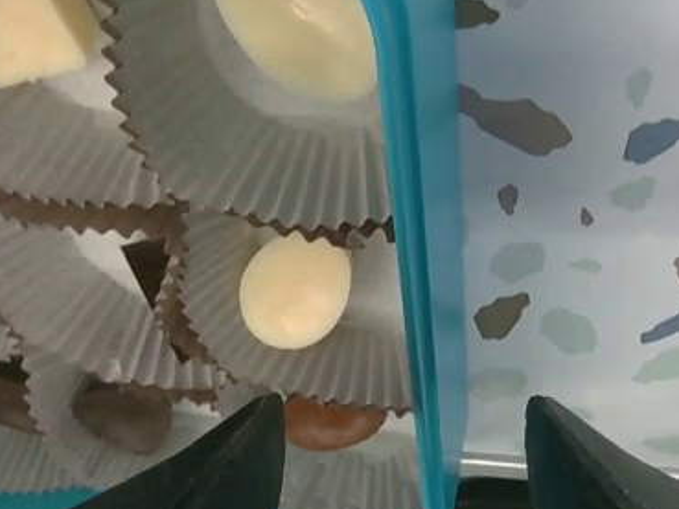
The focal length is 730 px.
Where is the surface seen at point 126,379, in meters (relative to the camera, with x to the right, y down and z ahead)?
(-0.062, 0.037, 0.216)

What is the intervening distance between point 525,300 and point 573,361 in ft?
0.088

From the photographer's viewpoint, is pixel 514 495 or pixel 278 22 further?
pixel 514 495

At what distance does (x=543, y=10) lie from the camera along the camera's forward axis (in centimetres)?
15.2

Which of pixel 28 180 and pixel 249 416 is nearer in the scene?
pixel 249 416

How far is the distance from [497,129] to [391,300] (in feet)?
0.202

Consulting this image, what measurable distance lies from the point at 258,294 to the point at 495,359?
0.074 meters

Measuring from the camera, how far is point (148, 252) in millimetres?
193

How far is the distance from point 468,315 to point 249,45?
0.096 metres

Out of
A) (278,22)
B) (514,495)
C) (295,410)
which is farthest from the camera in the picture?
(514,495)

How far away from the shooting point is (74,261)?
0.225 m

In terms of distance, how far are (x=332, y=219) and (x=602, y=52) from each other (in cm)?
6.8

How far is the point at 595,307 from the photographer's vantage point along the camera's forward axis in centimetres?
19.3

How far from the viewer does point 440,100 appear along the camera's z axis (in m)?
0.141

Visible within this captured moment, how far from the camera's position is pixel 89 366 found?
21.4 cm

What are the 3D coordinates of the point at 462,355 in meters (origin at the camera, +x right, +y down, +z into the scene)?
(0.035, 0.029, 0.204)

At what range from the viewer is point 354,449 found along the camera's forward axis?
246 millimetres

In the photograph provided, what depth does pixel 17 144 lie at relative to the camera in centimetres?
18.2

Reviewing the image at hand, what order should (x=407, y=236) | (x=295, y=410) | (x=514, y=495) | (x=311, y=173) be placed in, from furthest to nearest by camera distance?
(x=514, y=495), (x=295, y=410), (x=311, y=173), (x=407, y=236)

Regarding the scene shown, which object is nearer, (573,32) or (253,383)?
(573,32)

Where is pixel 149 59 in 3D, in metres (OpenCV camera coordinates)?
(-0.038, -0.040, 0.157)

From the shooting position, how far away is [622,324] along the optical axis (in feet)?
0.635

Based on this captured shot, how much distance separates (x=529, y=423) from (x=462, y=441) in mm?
89
